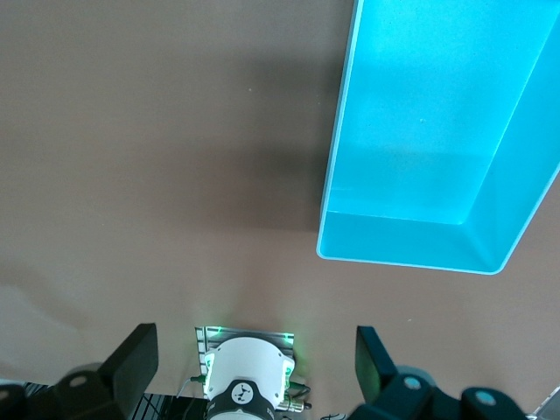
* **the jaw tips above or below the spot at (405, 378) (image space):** above
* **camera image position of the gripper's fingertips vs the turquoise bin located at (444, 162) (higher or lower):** lower
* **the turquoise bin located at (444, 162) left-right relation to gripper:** right
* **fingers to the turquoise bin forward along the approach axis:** 31 cm
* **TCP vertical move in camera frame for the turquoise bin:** up
